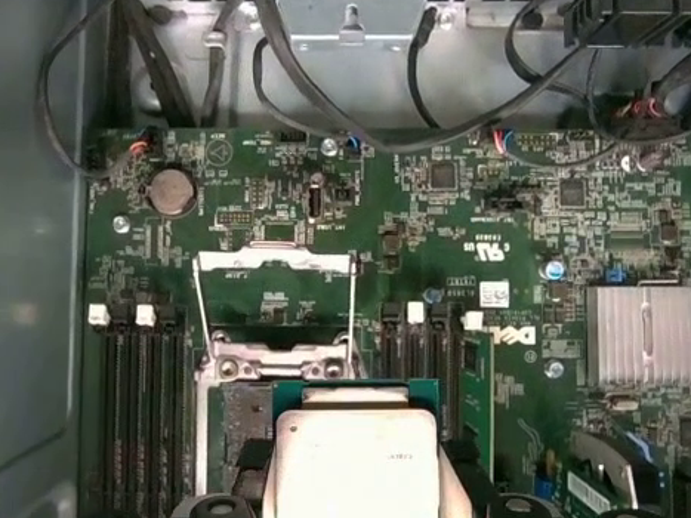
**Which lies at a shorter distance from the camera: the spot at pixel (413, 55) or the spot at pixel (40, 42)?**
The spot at pixel (40, 42).

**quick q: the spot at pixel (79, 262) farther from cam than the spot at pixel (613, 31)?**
Yes.

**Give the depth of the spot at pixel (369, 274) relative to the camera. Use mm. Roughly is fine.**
264 mm.

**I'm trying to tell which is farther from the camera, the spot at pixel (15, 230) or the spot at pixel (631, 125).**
The spot at pixel (631, 125).

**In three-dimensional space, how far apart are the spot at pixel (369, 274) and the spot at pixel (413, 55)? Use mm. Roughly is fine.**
104 mm.

